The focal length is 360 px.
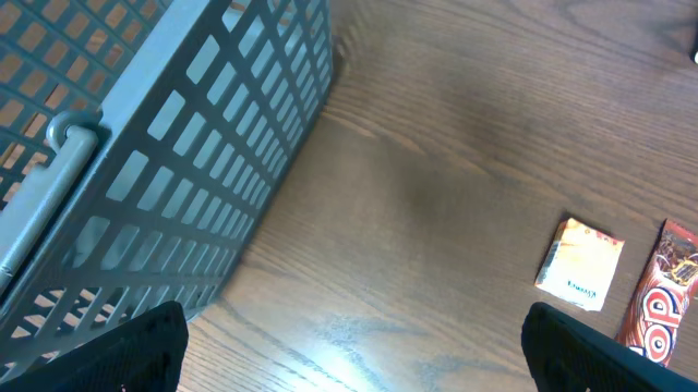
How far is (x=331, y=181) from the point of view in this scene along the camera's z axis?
41.1cm

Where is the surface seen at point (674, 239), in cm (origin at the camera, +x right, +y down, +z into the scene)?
(32.4, 4.3, 35.2)

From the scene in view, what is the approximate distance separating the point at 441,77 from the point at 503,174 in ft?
0.46

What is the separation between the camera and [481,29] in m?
0.44

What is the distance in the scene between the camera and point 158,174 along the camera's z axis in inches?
7.54

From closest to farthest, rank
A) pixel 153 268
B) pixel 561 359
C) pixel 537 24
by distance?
1. pixel 561 359
2. pixel 153 268
3. pixel 537 24

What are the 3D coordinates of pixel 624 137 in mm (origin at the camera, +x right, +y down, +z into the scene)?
(302, -65, 387)

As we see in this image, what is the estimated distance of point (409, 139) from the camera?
414mm

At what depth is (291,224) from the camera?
40.2 centimetres

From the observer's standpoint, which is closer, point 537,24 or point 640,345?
point 640,345

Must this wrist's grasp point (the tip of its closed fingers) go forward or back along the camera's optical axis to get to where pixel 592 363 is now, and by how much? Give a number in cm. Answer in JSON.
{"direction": "back", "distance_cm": 2.7}

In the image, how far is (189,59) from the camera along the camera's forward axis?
0.17 metres

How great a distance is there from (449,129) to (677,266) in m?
0.26

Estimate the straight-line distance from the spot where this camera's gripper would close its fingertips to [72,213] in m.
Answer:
0.11

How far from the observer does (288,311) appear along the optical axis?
37.7 cm

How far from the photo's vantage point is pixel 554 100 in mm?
408

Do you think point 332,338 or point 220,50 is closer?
point 220,50

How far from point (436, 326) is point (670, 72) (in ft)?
1.29

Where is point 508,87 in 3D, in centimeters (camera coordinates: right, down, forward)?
(18.7, -12.9, 41.8)

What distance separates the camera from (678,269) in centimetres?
33.0

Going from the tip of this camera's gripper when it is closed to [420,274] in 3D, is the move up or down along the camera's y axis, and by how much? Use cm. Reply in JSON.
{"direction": "down", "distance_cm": 4.9}

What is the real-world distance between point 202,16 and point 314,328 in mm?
307

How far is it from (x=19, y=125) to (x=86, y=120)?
0.33 meters

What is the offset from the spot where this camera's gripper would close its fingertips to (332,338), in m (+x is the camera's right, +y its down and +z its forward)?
(-0.019, 0.113, 0.270)

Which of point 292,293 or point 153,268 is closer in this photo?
point 153,268

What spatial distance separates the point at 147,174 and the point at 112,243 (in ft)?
0.13

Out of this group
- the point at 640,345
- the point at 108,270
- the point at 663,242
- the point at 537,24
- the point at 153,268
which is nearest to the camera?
the point at 108,270
